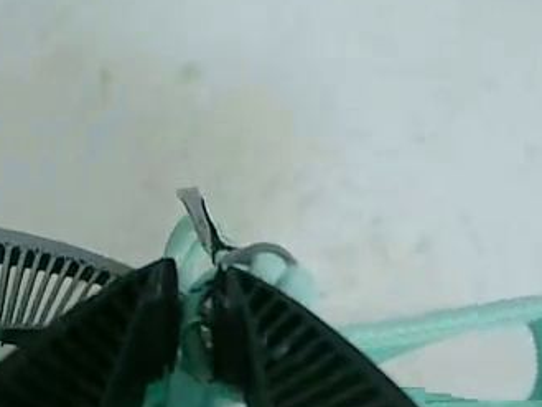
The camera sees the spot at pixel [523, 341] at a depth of 36.9 cm.
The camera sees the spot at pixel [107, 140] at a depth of 35.3 cm.
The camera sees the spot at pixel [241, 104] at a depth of 37.1 cm.
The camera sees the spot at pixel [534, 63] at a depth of 40.5 cm.
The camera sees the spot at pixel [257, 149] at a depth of 36.6 cm.
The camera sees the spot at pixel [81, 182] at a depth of 34.8 cm.
